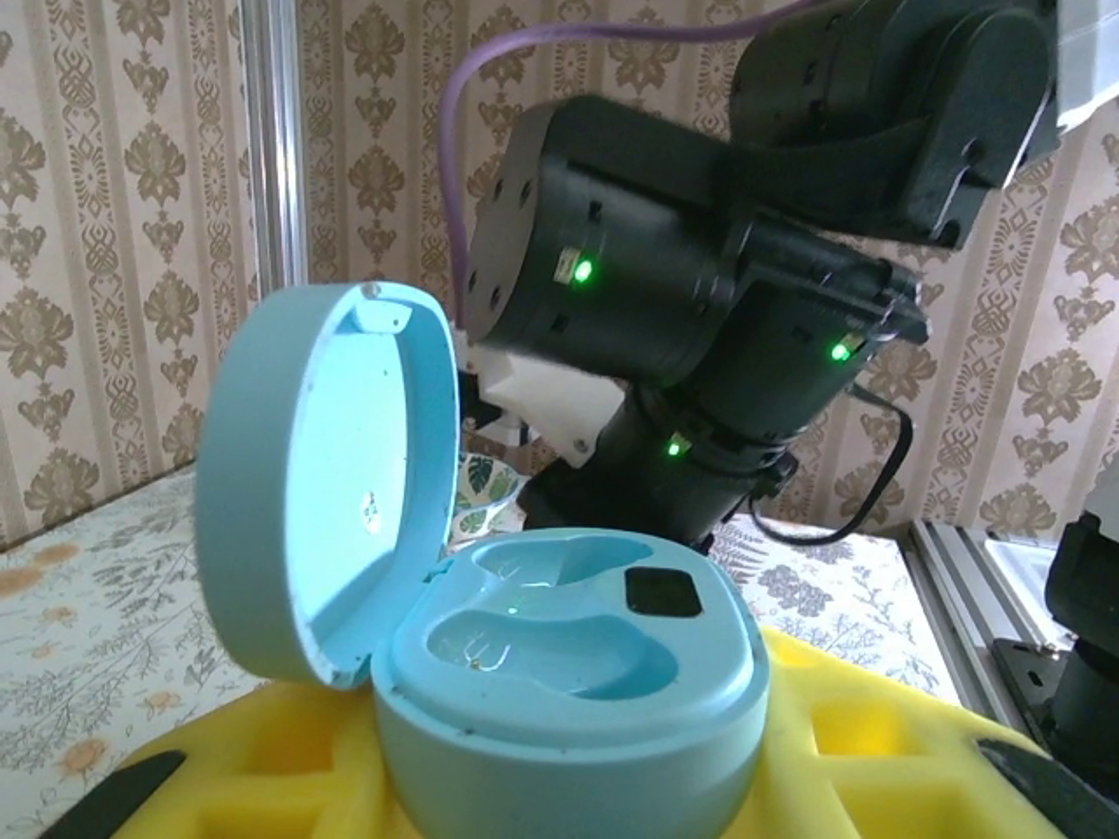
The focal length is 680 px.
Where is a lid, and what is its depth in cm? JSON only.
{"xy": [327, 453], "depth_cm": 7.6}
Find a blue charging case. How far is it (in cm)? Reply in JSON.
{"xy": [569, 677], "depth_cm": 6.7}
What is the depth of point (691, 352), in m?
0.186
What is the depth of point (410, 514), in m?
0.099
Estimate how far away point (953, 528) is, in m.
0.686
